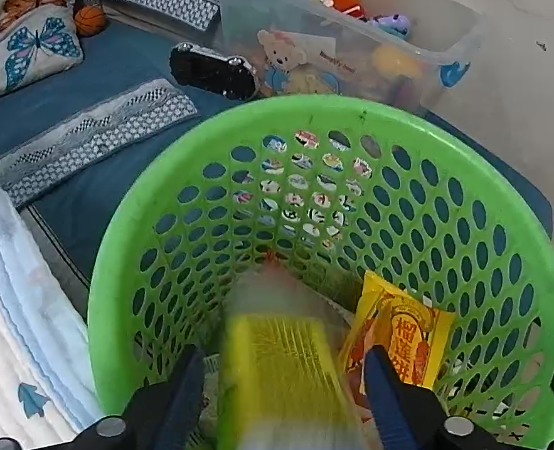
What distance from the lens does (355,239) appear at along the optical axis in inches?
13.10

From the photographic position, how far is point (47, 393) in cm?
13.0

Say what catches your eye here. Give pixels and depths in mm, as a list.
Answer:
- green basket [132,232]: 171 mm

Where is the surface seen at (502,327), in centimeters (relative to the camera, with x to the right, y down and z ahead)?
(15.7, 6.8, 22.8)

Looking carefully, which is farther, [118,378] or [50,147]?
[50,147]

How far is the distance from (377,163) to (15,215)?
0.244 m

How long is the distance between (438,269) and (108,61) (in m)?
0.833

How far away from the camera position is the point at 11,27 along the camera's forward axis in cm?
67.8

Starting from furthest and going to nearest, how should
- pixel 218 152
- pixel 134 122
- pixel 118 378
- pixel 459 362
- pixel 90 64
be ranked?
pixel 90 64 > pixel 134 122 > pixel 459 362 > pixel 218 152 > pixel 118 378

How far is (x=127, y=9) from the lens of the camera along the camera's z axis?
2.804ft

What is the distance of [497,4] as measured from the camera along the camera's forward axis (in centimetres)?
54.6

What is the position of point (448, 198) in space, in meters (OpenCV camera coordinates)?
(0.123, -0.020, 0.259)

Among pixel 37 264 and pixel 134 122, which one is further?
pixel 134 122

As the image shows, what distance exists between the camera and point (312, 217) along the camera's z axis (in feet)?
1.046

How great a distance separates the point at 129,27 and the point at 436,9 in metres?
0.751

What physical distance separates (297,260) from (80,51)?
2.617ft

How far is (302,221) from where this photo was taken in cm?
32.1

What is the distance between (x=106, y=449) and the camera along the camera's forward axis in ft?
0.211
